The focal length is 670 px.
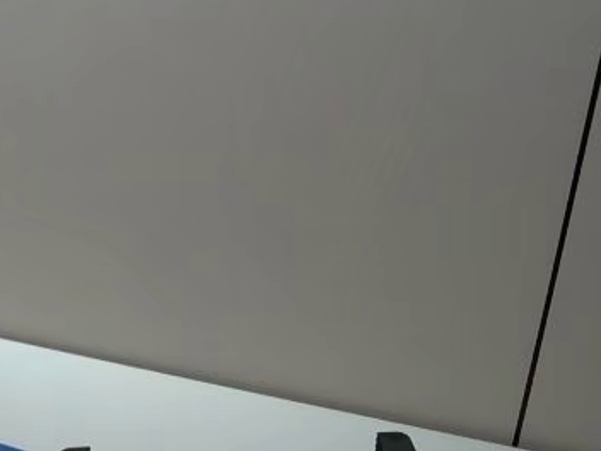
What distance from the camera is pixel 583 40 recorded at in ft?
1.588

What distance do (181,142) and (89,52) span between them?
112 millimetres

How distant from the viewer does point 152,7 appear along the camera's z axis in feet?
1.810

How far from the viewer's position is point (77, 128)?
597 mm

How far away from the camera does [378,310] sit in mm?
572

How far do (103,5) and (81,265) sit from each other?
23.9 cm

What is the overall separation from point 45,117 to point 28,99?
0.022 metres

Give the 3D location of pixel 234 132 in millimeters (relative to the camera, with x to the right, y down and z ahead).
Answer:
(-55, -76, 562)

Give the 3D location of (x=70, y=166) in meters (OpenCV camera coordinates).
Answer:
(-0.212, -0.055, 0.609)

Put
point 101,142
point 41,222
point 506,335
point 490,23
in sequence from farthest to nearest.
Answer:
point 41,222
point 101,142
point 506,335
point 490,23

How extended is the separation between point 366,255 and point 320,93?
0.135m

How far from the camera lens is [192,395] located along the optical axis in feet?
1.975

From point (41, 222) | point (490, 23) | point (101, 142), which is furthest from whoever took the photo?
point (41, 222)

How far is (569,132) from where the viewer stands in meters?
0.500

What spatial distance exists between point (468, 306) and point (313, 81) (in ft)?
0.709

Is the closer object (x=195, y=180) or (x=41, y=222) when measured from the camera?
(x=195, y=180)

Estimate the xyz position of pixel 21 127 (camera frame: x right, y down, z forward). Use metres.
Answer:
(-0.260, -0.093, 0.611)

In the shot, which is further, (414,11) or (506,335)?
(506,335)

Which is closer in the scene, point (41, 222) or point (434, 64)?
point (434, 64)

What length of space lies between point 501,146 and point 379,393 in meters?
0.232

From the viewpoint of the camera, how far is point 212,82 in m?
0.556

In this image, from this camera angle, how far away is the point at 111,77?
576mm

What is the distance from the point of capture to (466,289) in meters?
0.548
